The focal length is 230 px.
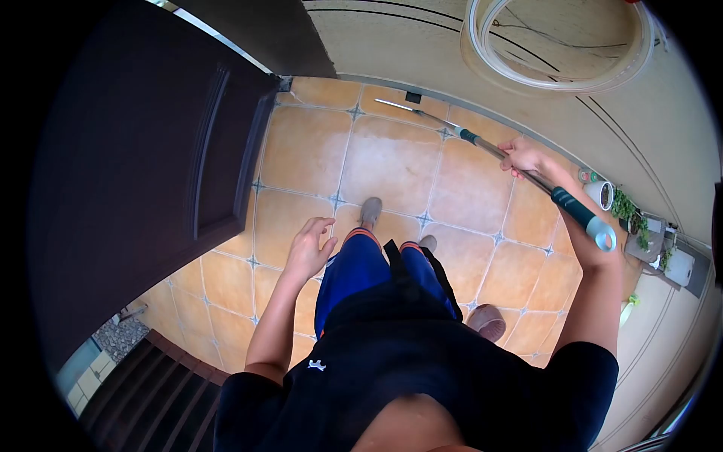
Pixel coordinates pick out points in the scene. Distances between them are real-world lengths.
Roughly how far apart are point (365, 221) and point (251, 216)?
2.349 ft

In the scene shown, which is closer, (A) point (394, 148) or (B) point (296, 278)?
(B) point (296, 278)

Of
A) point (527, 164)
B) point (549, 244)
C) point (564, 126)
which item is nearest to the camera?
point (527, 164)

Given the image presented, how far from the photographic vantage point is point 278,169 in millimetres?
1209

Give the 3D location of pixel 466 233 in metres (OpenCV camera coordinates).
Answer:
(0.519, -0.004, 1.288)

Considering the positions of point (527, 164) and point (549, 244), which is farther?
point (549, 244)

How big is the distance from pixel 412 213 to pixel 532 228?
82.1 cm

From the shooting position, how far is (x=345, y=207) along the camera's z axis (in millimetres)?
1263

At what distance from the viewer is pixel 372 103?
3.578 feet

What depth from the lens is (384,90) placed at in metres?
1.066

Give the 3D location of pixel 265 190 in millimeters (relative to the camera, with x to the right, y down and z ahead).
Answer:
(-670, -264, 1240)

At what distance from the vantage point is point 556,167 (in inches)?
11.20

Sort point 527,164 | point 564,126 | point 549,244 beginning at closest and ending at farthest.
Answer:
point 527,164
point 564,126
point 549,244

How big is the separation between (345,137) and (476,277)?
1.167m

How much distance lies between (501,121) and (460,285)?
3.344ft

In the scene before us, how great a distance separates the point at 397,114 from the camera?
1.103 meters

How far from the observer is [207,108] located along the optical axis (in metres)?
0.598

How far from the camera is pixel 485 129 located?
110.0 cm

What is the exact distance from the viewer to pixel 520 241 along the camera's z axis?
1.288m

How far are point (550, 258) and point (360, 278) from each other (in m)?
1.534

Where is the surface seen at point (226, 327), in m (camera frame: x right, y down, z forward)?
(-1.239, 0.766, 1.480)

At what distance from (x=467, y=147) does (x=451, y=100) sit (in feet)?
0.916
